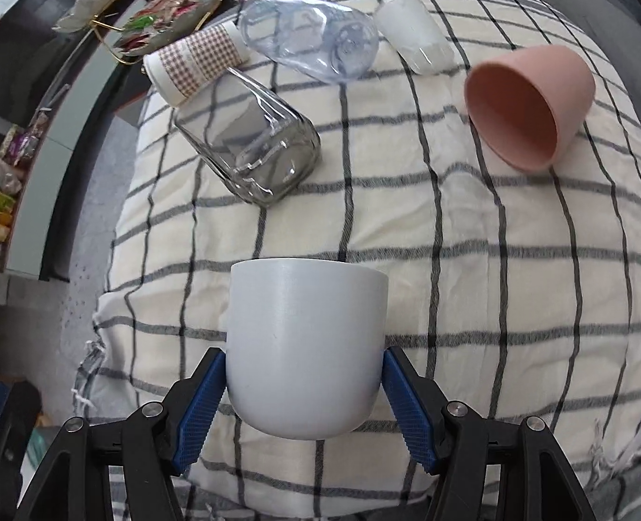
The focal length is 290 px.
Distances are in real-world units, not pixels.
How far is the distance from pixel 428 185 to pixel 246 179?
0.11 metres

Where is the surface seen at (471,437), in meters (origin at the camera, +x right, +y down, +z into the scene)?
(0.042, 0.047, 0.060)

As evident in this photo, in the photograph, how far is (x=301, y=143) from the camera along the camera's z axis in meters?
0.16

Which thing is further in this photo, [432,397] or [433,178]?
[433,178]

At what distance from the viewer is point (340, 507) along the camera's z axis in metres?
0.14

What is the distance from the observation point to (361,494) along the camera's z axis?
13.8cm

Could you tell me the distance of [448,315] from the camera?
0.495 ft

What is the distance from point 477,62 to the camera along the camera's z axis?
0.579 ft

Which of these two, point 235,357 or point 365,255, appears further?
point 365,255

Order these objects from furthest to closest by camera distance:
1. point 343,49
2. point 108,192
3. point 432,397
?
1. point 108,192
2. point 343,49
3. point 432,397

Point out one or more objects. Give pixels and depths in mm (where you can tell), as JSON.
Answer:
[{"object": "white cup", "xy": [305, 345], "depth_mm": 89}, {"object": "pink cup", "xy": [530, 106]}, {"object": "smoky glass", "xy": [253, 143]}, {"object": "checked tablecloth", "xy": [464, 237], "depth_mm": 154}, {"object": "houndstooth paper cup", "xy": [197, 64], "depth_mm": 205}, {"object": "frosted cup", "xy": [417, 35]}]

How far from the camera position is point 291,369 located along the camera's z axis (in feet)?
0.29

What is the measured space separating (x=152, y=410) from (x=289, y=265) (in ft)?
0.21

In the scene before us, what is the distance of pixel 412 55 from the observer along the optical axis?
16.8cm

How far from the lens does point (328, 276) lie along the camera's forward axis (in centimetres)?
9.2

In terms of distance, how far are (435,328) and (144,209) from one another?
260mm

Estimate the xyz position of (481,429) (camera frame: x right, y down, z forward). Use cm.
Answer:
(4.6, 4.6, 6.2)

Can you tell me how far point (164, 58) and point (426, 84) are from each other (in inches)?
9.10
